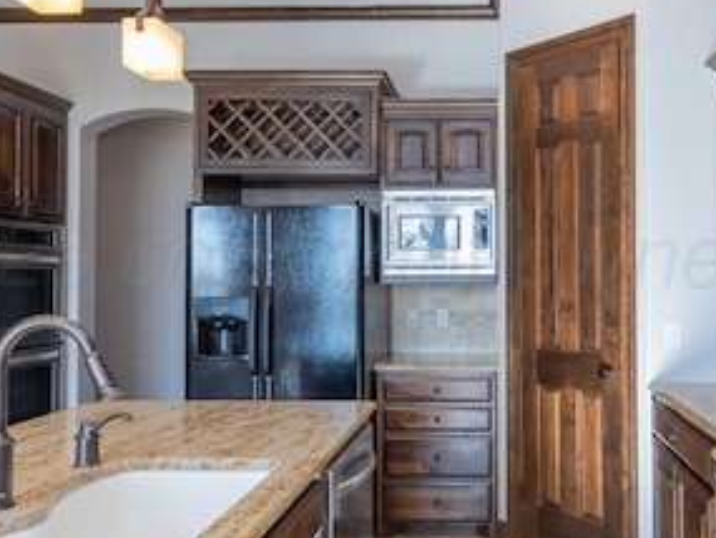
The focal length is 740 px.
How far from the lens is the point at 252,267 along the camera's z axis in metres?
4.08

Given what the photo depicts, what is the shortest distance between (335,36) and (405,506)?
287 centimetres

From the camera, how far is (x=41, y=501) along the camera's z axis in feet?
5.14

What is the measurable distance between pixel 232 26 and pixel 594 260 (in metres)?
2.86

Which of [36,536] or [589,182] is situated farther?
[589,182]

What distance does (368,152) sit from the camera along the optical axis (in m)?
4.18

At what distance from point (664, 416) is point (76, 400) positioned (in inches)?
143

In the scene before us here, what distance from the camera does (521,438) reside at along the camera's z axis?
3.65m

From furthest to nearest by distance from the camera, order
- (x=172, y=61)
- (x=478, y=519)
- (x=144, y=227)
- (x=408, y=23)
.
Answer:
(x=144, y=227), (x=408, y=23), (x=478, y=519), (x=172, y=61)

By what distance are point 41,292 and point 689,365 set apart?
361 cm

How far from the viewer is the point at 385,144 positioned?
422cm

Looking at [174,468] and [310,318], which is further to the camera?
[310,318]

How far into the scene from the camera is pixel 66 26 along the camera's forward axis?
5.02 meters

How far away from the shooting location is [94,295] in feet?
18.0

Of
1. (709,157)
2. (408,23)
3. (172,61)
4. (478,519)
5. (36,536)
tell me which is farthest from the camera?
(408,23)

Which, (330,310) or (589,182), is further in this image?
(330,310)

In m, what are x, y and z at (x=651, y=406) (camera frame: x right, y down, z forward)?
(1.26, 0.59, 3.02)

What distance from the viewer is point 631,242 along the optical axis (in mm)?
3103

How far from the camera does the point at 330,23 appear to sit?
4.73m

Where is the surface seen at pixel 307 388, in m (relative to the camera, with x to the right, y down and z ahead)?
(-0.24, 0.63, 4.00)

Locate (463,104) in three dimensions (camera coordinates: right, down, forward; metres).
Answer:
(0.61, -0.93, 4.11)

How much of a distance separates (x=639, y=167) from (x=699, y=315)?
0.70 m

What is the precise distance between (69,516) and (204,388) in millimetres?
2437
